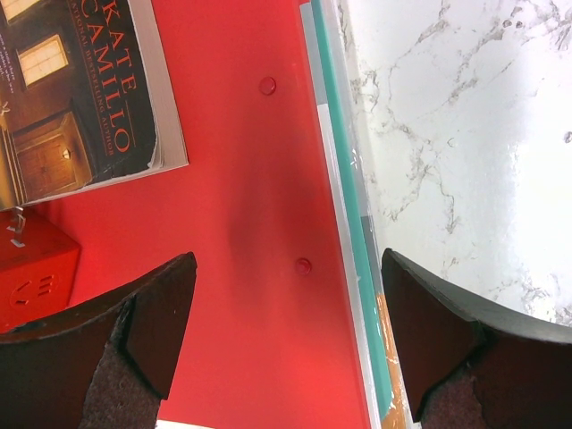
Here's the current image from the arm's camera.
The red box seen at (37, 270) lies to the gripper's left.
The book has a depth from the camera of 19.0 cm.
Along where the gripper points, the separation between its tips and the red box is 3.4 cm.
